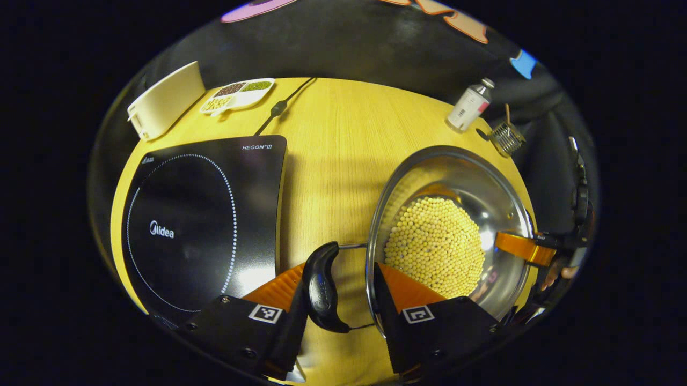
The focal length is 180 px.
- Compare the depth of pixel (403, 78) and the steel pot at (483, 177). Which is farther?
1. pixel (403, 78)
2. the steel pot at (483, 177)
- 1. pixel (403, 78)
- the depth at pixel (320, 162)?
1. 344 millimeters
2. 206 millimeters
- 2. 206 millimeters
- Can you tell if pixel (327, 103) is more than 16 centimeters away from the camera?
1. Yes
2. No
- 1. Yes
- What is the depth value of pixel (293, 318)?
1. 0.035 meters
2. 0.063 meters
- 2. 0.063 meters
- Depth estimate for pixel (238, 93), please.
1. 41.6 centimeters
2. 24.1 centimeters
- 2. 24.1 centimeters
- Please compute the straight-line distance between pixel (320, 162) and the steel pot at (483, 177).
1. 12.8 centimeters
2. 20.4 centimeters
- 2. 20.4 centimeters
